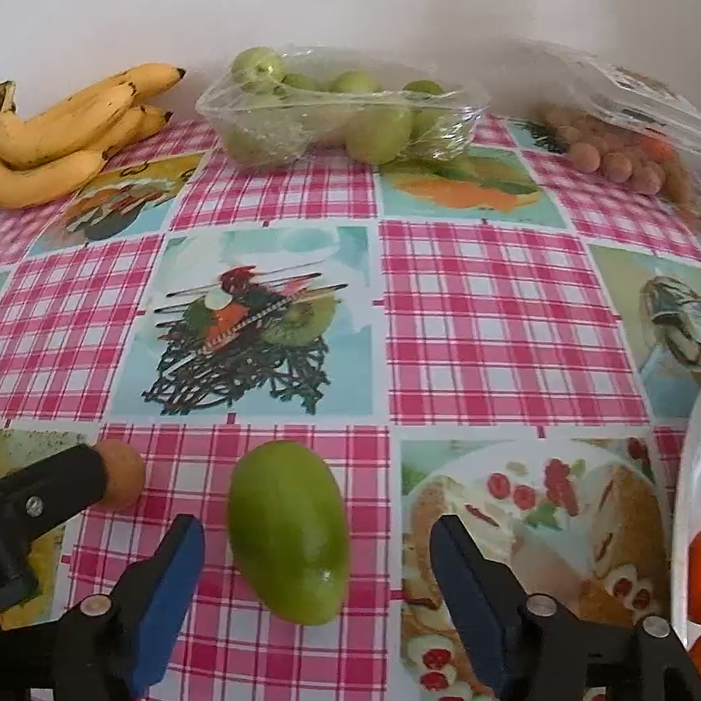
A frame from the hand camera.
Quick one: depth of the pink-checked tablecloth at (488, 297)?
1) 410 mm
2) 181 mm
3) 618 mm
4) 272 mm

2) 181 mm

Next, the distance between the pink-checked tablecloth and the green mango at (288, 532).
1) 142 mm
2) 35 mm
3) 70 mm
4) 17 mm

1) 142 mm

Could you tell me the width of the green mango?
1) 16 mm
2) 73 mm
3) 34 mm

3) 34 mm

